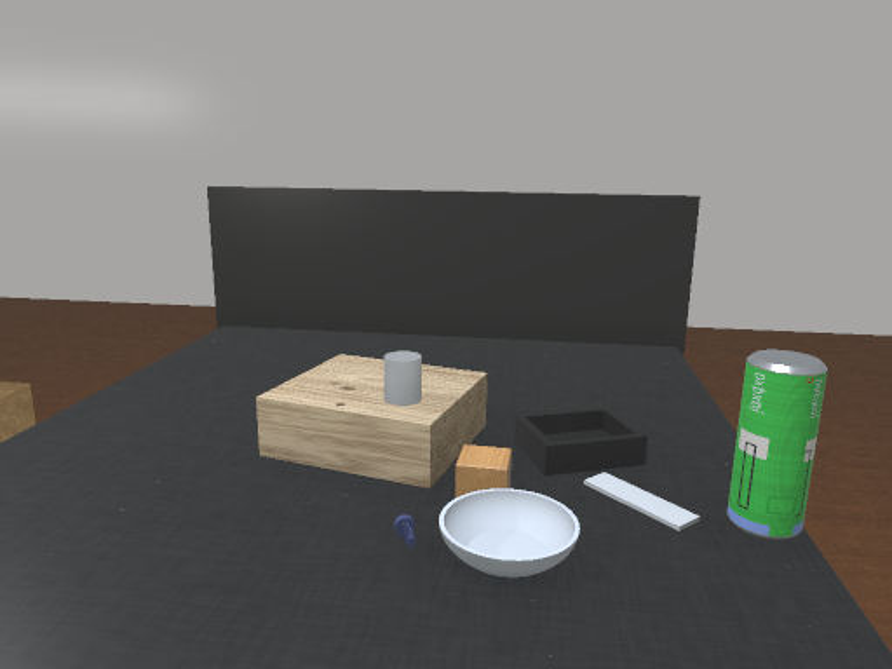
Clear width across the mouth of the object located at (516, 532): 91 mm
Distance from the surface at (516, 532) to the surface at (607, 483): 117 mm
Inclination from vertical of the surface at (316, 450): 0 degrees
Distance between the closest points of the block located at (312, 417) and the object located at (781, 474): 234 mm
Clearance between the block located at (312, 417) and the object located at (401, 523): 71 mm
